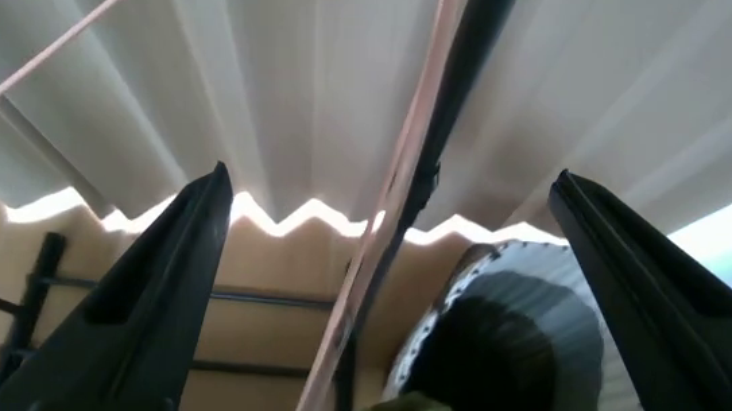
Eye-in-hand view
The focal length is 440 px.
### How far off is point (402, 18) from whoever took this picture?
Roughly 0.551 meters

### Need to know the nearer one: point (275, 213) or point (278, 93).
Point (278, 93)

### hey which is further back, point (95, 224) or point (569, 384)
Point (95, 224)

